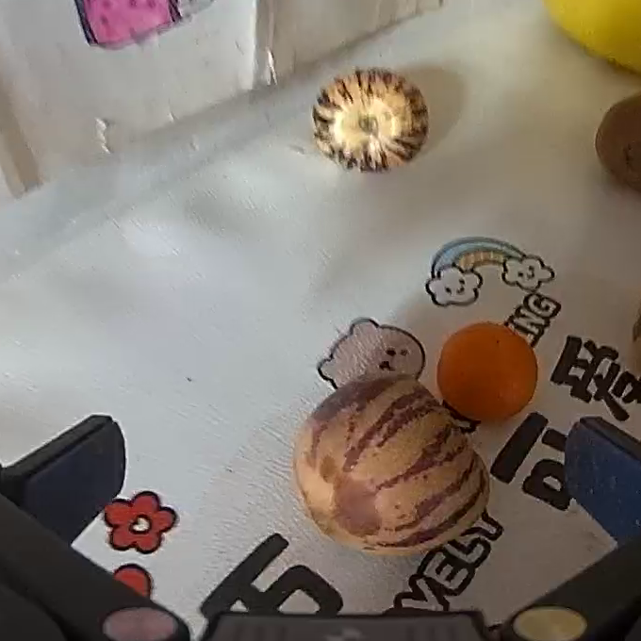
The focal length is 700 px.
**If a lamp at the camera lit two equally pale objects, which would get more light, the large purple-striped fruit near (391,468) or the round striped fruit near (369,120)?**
the large purple-striped fruit

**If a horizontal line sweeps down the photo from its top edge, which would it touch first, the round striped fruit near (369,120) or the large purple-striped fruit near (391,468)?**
the round striped fruit

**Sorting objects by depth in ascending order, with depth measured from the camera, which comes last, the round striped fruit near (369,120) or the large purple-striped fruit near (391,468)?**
the round striped fruit

